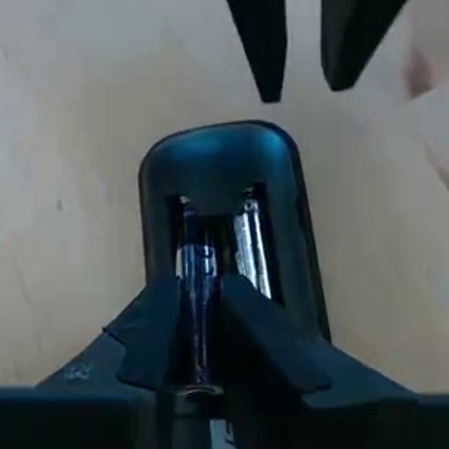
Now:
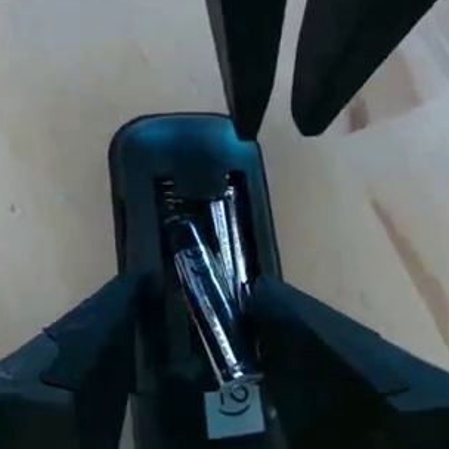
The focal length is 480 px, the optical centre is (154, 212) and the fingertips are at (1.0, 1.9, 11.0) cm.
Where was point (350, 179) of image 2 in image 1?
[413, 149]
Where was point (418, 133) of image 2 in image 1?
out of view
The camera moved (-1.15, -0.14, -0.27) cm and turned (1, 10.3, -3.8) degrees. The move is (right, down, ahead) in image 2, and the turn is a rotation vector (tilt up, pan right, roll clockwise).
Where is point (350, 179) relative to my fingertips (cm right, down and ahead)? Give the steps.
In image 1: (413, 149)
Lens distortion: small
Corrected for the turn = (413, 149) rotated by (-1, -10.3, 3.8) degrees = (313, 175)
Shift in x = 313 - 350 = -37 px
Pixels from centre = 313 - 154 = 159 px
Depth = (focal length × move right - pixels from centre × move ahead) / shift = (480 × (-1.15) - 159 × (-0.27)) / (-37) = (-552 - (-42.93)) / (-37) = -509.07 / (-37) = 13.8 cm
Right of the camera = (x - centre x) × depth / focal length = (350 - 154) × 13.8 / 480 = 5.6 cm
Down from the camera = (y - centre y) × depth / focal length = (179 - 212) × 13.8 / 480 = -0.9 cm
Offset = (right, down, depth) - fingertips = (5.6, -0.9, 13.8) - (1.0, 1.9, 11.0) = (4.6, -2.8, 2.8) cm
Between the fingers? no
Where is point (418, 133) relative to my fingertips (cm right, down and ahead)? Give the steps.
In image 1: out of view, so can't triangulate
Estimated depth ≈ 14.3 cm
Right of the camera = (x - centre x) × depth / focal length = (418 - 154) × 14.3 / 480 = 7.9 cm
Down from the camera = (y - centre y) × depth / focal length = (133 - 212) × 14.3 / 480 = -2.4 cm
Offset = (right, down, depth) - fingertips = (7.9, -2.4, 14.3) - (1.0, 1.9, 11.0) = (6.9, -4.3, 3.3) cm
Between the fingers? no
